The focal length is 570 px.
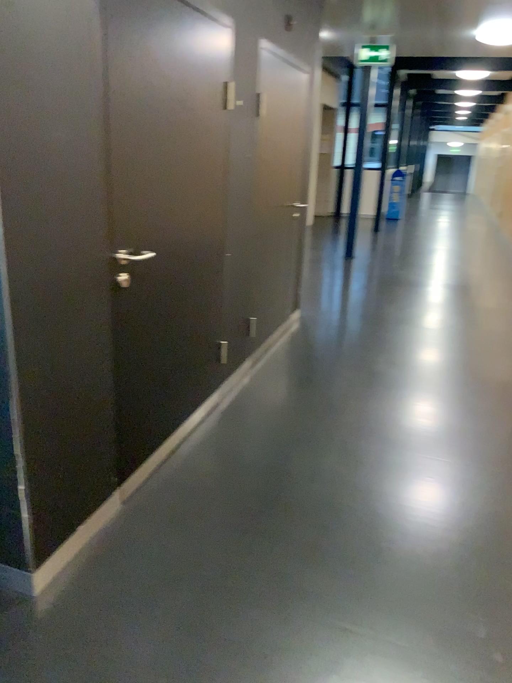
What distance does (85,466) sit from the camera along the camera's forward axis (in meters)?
2.01

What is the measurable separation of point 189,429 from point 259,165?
165cm

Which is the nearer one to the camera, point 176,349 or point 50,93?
point 50,93

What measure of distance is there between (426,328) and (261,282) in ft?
5.71

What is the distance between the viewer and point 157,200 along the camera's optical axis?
2264 millimetres

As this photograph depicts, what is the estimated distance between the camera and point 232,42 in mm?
2777

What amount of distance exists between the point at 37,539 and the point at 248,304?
6.92 feet

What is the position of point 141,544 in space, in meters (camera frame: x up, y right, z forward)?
(-0.77, -0.42, 2.09)

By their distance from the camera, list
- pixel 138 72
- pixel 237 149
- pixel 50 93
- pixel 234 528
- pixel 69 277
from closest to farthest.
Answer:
pixel 50 93 < pixel 69 277 < pixel 138 72 < pixel 234 528 < pixel 237 149

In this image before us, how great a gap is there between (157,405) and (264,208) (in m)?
1.65

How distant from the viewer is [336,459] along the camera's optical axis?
9.00 ft

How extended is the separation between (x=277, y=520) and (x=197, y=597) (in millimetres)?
517

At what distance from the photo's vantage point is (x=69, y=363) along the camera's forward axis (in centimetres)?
183

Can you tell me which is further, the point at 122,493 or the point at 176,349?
the point at 176,349

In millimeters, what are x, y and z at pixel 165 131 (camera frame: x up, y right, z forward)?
(803, -354, 2236)

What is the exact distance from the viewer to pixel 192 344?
2805mm

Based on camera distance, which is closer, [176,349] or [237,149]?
[176,349]

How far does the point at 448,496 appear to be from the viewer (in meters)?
2.47

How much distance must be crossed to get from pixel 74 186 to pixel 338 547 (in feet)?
5.16

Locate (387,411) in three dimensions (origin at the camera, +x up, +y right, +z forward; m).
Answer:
(-0.45, 0.76, 3.28)

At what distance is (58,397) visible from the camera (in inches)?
70.9

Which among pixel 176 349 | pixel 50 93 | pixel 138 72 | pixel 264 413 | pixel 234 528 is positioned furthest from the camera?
pixel 264 413

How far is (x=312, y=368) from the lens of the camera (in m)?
3.86
